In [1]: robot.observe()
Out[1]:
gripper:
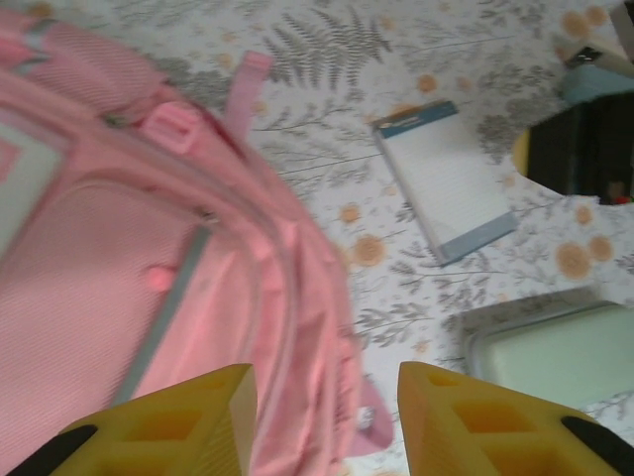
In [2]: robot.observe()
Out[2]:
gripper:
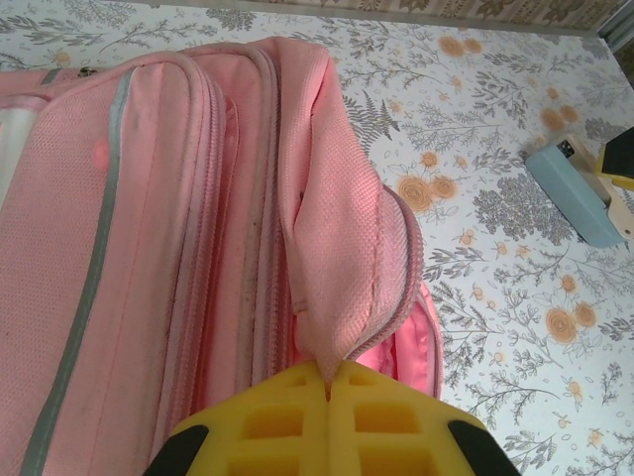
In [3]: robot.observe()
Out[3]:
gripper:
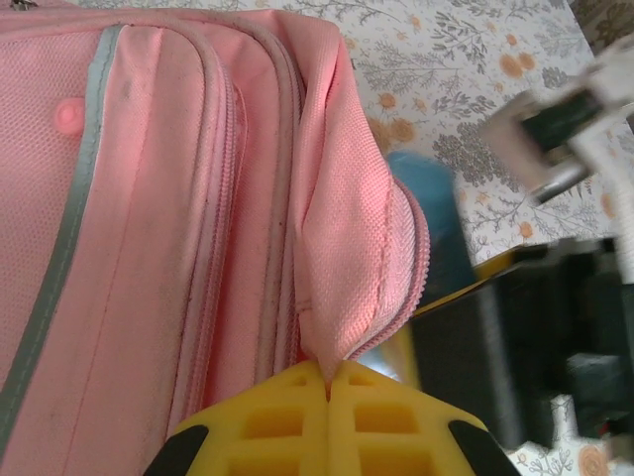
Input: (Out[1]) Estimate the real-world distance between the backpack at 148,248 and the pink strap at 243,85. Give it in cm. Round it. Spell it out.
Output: Twenty centimetres
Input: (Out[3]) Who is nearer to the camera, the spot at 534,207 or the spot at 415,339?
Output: The spot at 415,339
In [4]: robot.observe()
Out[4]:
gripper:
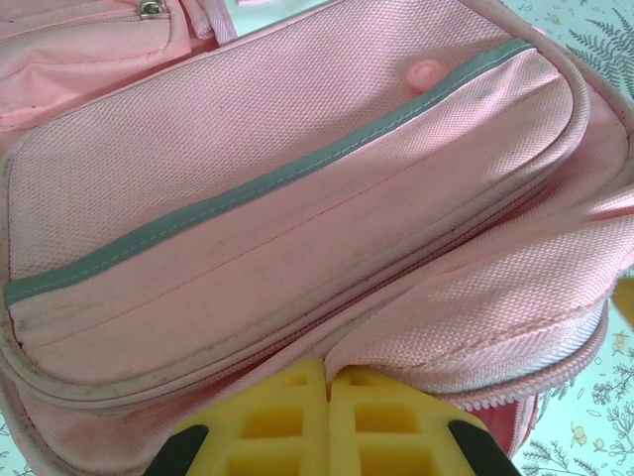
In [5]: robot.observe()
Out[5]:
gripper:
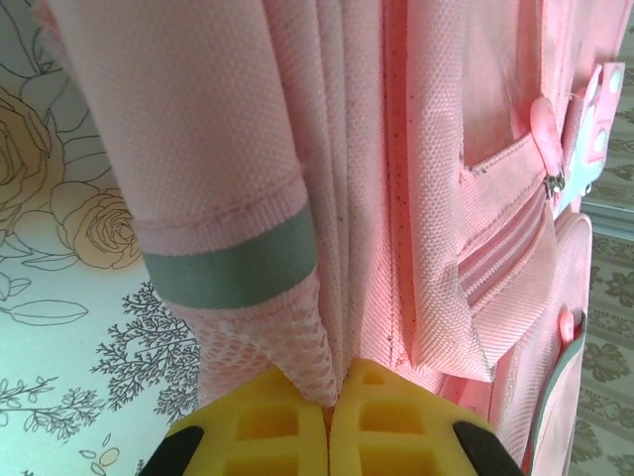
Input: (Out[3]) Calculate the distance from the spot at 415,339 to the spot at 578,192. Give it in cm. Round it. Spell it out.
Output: Forty-eight centimetres
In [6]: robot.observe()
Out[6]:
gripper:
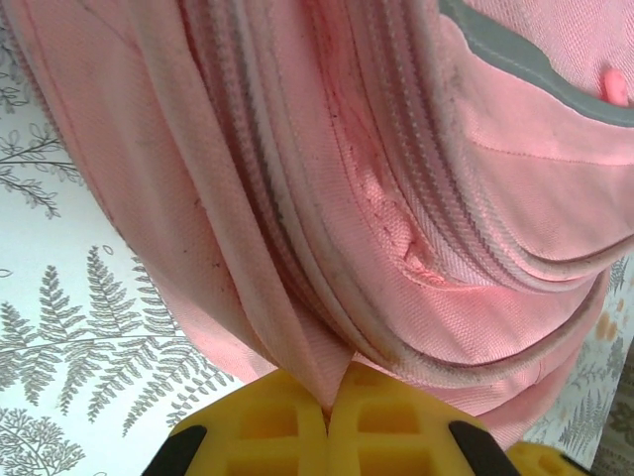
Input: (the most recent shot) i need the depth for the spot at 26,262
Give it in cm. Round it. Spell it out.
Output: Sixteen centimetres
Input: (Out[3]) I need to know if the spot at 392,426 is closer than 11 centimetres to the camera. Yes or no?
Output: Yes
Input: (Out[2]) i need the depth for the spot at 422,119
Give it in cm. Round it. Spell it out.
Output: Forty-nine centimetres
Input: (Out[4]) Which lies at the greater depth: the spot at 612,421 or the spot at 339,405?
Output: The spot at 612,421
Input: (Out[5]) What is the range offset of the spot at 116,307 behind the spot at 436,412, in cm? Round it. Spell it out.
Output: Seven centimetres
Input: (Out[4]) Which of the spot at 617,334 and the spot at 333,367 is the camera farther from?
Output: The spot at 617,334
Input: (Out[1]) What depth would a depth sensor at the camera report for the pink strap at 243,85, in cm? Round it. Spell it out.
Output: Thirty-six centimetres
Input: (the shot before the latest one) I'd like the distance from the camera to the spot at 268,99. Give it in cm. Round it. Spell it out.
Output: Six centimetres
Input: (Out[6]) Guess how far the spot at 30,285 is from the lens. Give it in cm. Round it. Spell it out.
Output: Sixteen centimetres
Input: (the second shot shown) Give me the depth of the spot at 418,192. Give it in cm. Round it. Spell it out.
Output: Forty-four centimetres
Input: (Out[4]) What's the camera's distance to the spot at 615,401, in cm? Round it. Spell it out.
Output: Thirty-two centimetres
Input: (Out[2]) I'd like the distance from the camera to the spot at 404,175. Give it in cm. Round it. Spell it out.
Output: Forty-five centimetres
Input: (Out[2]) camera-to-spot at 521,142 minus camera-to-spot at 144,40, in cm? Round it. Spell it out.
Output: Ten centimetres
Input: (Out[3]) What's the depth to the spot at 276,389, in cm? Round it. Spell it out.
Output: Eight centimetres
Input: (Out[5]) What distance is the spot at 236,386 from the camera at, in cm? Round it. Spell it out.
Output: Eight centimetres
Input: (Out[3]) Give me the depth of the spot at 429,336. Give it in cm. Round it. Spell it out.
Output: Fifteen centimetres
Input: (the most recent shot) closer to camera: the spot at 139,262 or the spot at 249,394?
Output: The spot at 249,394
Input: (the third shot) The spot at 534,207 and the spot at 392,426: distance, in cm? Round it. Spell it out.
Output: Forty-seven centimetres
